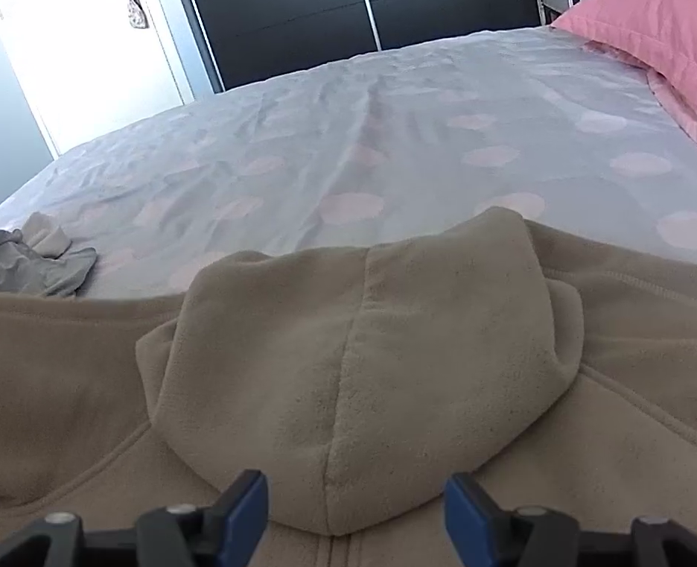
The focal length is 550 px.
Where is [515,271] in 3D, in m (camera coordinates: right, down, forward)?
(0.101, -0.009, 0.329)

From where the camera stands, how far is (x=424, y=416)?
0.889ft

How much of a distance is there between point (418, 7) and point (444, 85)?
1418 millimetres

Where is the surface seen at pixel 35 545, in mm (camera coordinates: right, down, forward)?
(-52, 41, 73)

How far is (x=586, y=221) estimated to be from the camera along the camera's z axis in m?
0.488

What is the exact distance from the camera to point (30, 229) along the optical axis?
782 millimetres

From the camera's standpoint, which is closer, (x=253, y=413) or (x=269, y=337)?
(x=253, y=413)

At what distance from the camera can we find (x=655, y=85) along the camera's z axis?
76.1cm

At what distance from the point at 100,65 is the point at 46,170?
111.0cm

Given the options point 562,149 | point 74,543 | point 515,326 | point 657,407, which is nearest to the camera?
point 74,543

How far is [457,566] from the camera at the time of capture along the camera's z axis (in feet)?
0.765

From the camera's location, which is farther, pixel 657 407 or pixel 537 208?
pixel 537 208

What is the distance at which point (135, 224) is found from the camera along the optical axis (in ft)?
2.579

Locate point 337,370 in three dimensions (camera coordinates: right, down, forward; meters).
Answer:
(-0.006, 0.048, 0.304)

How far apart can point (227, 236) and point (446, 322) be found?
1.304ft

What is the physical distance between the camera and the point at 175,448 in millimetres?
310

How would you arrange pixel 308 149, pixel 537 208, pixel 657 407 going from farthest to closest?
pixel 308 149, pixel 537 208, pixel 657 407

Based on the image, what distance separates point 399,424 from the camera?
268 mm

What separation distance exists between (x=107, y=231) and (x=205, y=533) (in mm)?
806

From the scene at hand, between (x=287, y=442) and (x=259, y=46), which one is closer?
(x=287, y=442)

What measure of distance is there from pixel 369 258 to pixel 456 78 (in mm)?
743

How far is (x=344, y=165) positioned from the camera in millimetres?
739

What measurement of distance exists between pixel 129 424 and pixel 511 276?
27.2 centimetres
